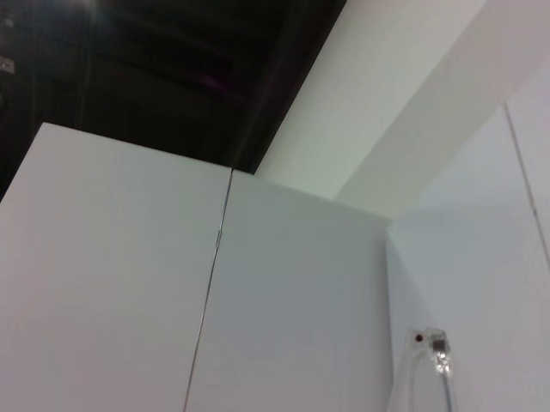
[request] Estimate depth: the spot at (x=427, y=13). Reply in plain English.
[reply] From the viewpoint of this photo, the spot at (x=427, y=13) is 5.4 feet away.
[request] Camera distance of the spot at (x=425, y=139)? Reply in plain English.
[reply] The picture puts the spot at (x=425, y=139) at a depth of 4.4 feet.
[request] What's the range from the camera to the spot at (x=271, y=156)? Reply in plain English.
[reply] The distance from the camera to the spot at (x=271, y=156) comes out to 10.8 feet.
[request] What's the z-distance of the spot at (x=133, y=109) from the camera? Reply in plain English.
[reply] The spot at (x=133, y=109) lies at roughly 12.8 feet from the camera.
